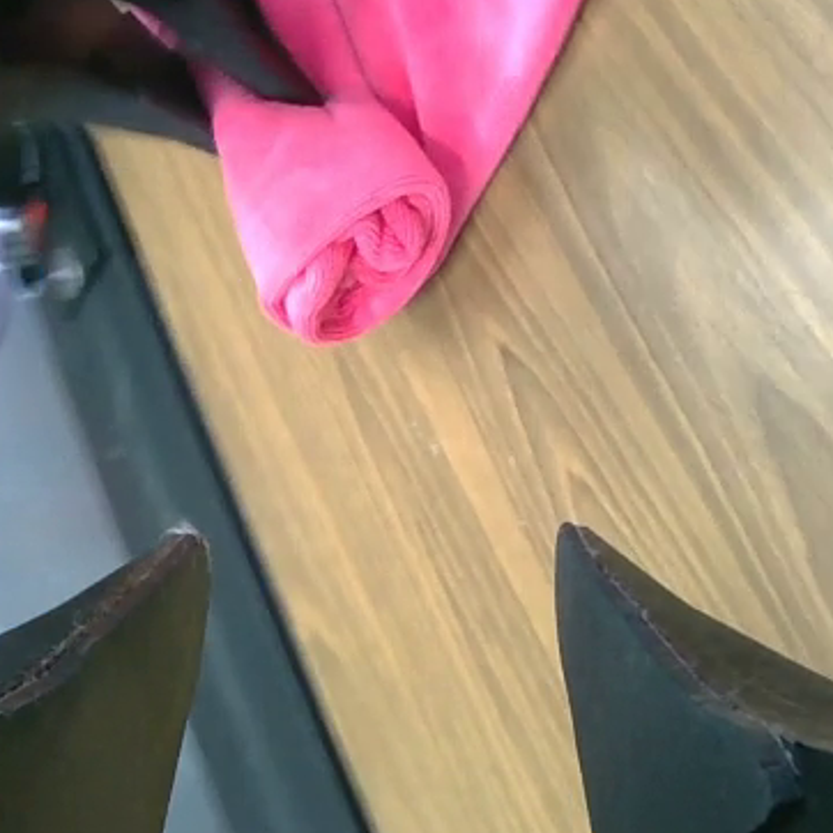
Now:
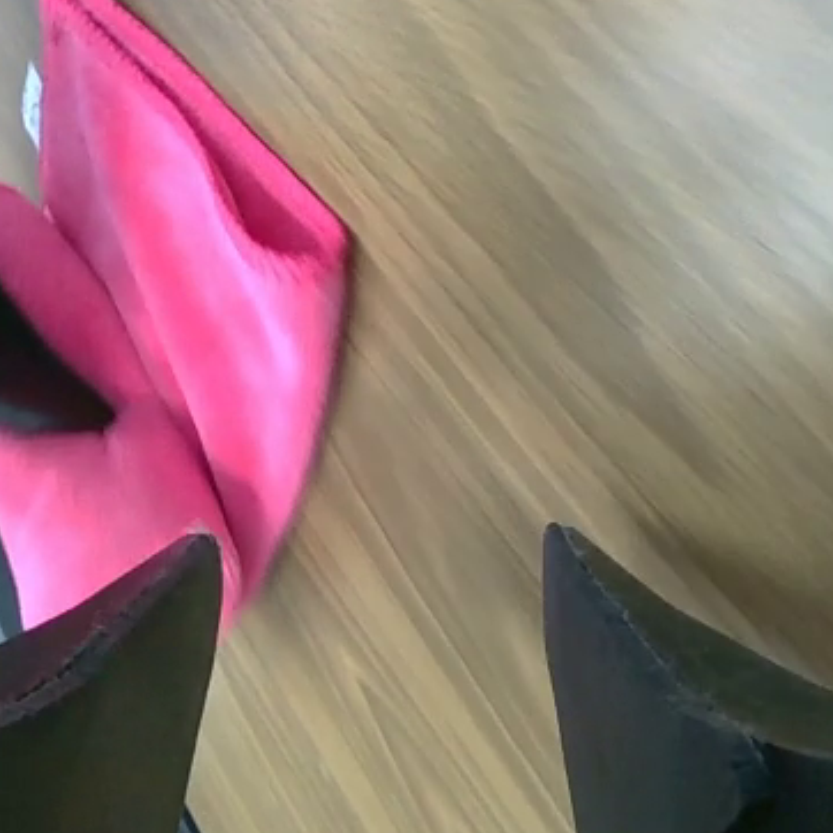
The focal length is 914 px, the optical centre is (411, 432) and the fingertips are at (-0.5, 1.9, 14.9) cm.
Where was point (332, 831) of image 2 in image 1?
[426, 507]
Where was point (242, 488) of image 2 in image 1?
[449, 154]
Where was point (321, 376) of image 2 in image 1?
[554, 35]
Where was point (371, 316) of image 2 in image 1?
out of view
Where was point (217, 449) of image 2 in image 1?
[431, 117]
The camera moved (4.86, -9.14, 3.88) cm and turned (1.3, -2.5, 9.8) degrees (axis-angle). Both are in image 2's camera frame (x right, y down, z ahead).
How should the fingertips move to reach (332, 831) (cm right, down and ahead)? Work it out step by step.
In image 1: (426, 507)
Lens distortion: small
Corrected for the turn = (426, 507) rotated by (-1.3, 2.5, -9.8) degrees = (480, 521)
Disparity in y = 521 − 831 = -310 px
Pixels from centre = 521 − 432 = 89 px
Depth = (focal length × move down − pixels from centre × move ahead) ÷ disparity = (914 × (-9.14) − 89 × 3.88) ÷ (-310) = (-8353.96 − 345.32) ÷ (-310) = -8699.28 ÷ (-310) = 28.1 cm
Right of the camera ≈ -2.5 cm
Down from the camera ≈ 12.4 cm
Offset = (right, down, depth) − fingertips = (-2.5, 12.4, 28.1) − (-0.5, 1.9, 14.9) = (-2.0, 10.5, 13.2) cm
Would the fingertips close on that exact spot? no
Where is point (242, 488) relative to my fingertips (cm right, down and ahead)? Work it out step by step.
In image 1: (449, 154)
Lens distortion: small
Corrected for the turn = (449, 154) rotated by (-1.3, 2.5, -9.8) degrees = (443, 170)
Disparity in y = 170 − 488 = -318 px
Pixels from centre = 170 − 432 = -262 px
Depth = (focal length × move down − pixels from centre × move ahead) ÷ disparity = (914 × (-9.14) − (-262) × 3.88) ÷ (-318) = (-8353.96 − (-1016.56)) ÷ (-318) = -7337.4 ÷ (-318) = 23.1 cm
Right of the camera = (x − centre x) × depth ÷ focal length = (242 − 411) × 23.1 ÷ 914 = -4.3 cm
Down from the camera = (y − centre y) × depth ÷ focal length = (488 − 432) × 23.1 ÷ 914 = 1.4 cm
Offset = (right, down, depth) − fingertips = (-4.3, 1.4, 23.1) − (-0.5, 1.9, 14.9) = (-3.8, -0.5, 8.2) cm
Would the fingertips close on that exact spot? no
